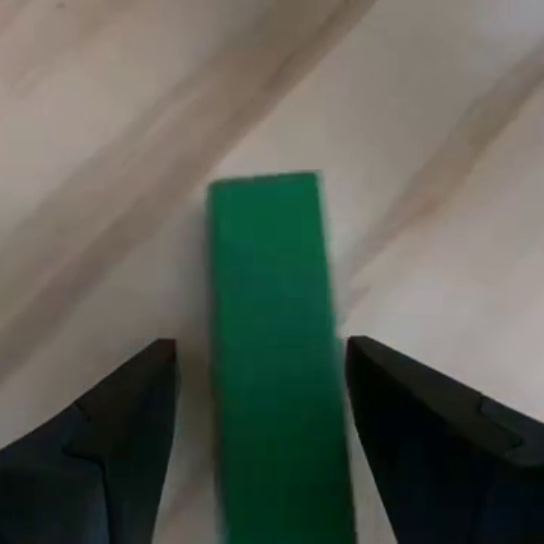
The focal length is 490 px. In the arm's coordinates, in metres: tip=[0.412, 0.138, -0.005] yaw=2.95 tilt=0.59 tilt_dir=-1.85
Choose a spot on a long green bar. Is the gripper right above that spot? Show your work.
Long green bar: pixel (284, 470)
Where the gripper would land: (254, 357)
Gap right in the image ~ 0.002 m
Gap up in the image ~ -0.021 m
Image right, in the arm's axes = (cos(yaw), sin(yaw)) = (cos(2.95), sin(2.95)) = (-0.982, 0.190)
Image up, in the arm's axes = (-sin(yaw), cos(yaw)) = (-0.190, -0.982)
Move = gap right * image right + gap up * image up = 0.002 * (-0.982, 0.190) + (-0.021) * (-0.190, -0.982) = (0.002, 0.021) m
Goal = tip + move = (0.412, 0.138) + (0.002, 0.021) = (0.414, 0.159) m
Length of the move = sqrt(0.002**2 + 0.021**2) = 0.021 m
Lined up (within 0.02 m)? 0.021 >= 0.02, so no
